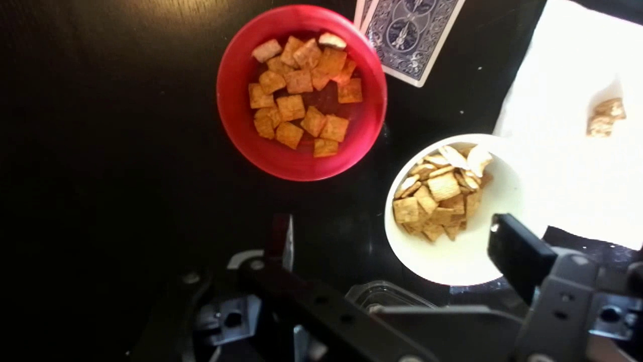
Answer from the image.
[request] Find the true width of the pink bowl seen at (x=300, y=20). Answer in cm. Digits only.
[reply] 11.7
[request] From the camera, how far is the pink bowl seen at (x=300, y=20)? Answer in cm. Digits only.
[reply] 26.2
